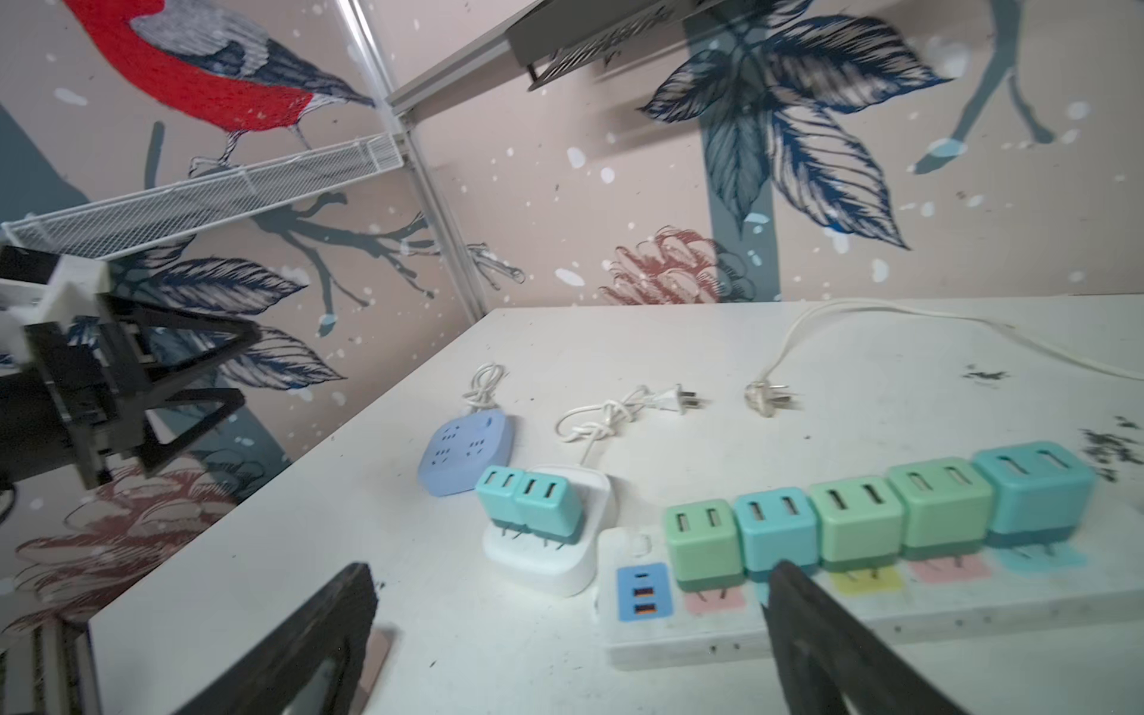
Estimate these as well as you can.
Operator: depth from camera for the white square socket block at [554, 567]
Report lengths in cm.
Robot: ~29.4 cm
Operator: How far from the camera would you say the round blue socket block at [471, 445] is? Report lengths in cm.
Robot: ~45.1 cm
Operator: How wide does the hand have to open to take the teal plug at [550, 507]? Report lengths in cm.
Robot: ~5.5 cm
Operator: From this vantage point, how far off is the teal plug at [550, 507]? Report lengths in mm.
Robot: ~281 mm
